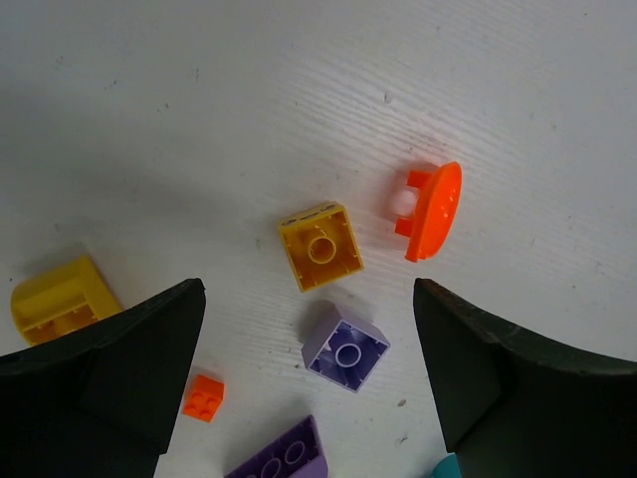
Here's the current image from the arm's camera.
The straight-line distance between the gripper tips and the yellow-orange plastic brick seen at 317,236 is 3.3 centimetres.
